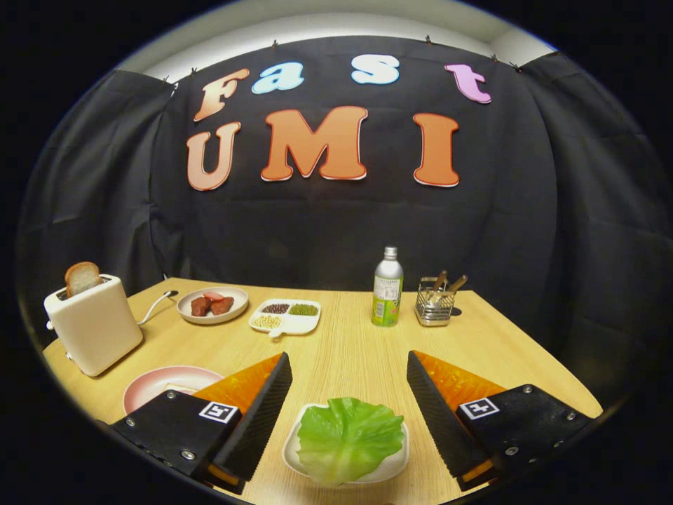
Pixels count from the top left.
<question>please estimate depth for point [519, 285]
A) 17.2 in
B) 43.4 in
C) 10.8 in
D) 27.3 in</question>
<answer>D</answer>
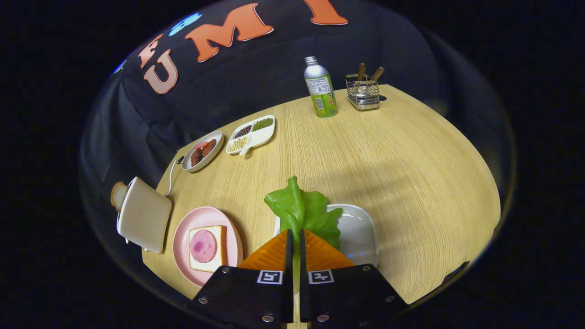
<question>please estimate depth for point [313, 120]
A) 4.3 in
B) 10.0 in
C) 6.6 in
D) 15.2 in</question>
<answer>D</answer>
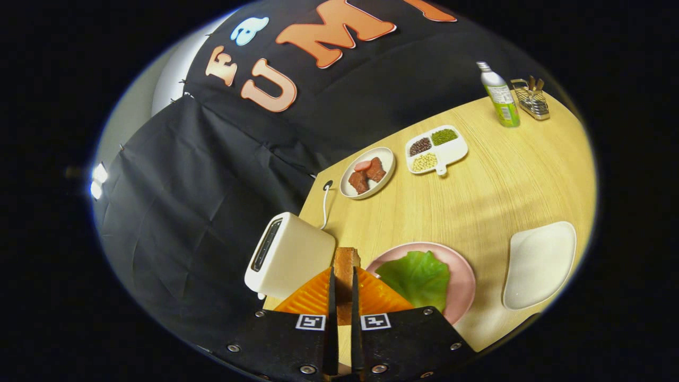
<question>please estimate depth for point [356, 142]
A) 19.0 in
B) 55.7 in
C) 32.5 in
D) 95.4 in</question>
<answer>C</answer>
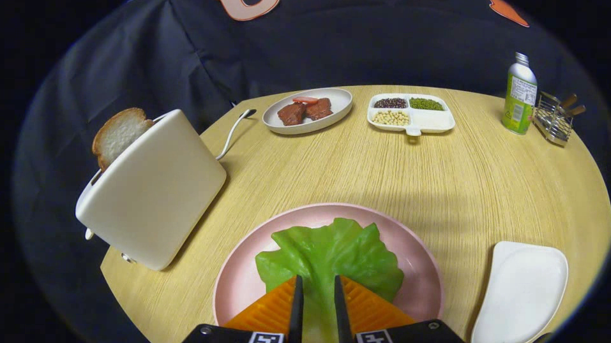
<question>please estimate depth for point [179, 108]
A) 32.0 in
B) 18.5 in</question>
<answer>A</answer>
